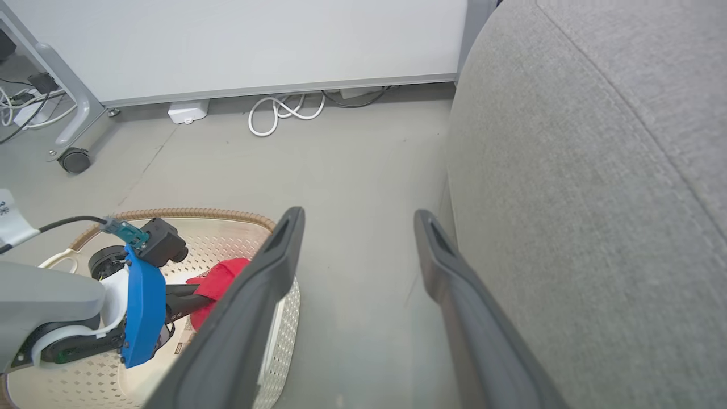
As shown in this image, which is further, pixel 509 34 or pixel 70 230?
pixel 70 230

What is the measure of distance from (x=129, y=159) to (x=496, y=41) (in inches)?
31.90

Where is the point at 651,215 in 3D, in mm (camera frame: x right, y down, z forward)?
(115, 5, 103)

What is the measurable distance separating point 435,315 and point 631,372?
1.024ft

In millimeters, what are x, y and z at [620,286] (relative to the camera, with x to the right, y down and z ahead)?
(104, 33, 106)

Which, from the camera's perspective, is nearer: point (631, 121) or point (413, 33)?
point (631, 121)

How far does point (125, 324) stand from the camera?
22.6cm

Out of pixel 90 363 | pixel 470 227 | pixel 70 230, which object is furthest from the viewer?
pixel 70 230

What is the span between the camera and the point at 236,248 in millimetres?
391

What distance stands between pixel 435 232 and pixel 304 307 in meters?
0.372

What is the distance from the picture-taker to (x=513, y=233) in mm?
181

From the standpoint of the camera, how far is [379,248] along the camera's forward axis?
1.518 feet

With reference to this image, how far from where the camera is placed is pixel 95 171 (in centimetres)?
65.1

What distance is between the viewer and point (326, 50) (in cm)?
58.6

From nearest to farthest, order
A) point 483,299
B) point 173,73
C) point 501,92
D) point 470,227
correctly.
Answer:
point 483,299, point 501,92, point 470,227, point 173,73

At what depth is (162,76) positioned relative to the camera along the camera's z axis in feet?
2.103

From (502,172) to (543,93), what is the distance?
2.28 inches

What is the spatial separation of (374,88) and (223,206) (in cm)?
44.7

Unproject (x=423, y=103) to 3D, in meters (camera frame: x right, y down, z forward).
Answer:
(0.158, -0.247, 0.685)

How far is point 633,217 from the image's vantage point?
4.29 inches

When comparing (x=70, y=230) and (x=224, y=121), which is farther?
(x=224, y=121)

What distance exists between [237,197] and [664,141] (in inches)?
23.11

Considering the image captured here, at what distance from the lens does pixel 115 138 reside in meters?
0.725
